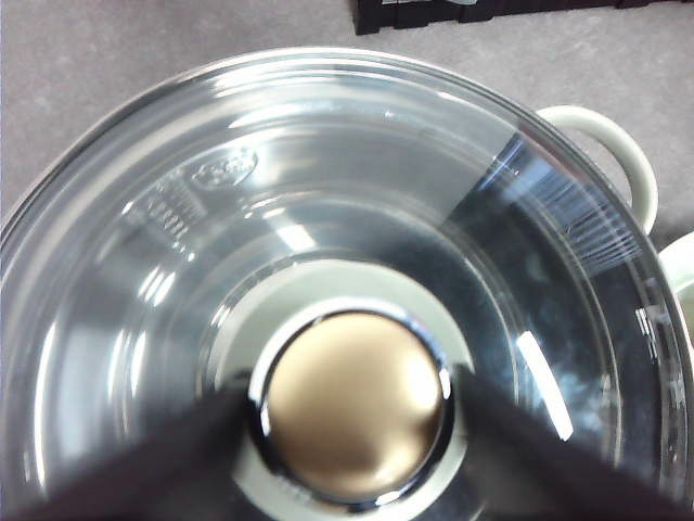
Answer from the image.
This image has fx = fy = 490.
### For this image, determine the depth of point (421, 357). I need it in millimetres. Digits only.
108

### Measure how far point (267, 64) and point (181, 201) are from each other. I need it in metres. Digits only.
0.067

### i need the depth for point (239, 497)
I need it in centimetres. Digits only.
11.8

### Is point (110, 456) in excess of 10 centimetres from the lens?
Yes.

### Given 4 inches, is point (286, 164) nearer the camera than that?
No.

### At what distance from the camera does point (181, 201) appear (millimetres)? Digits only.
202

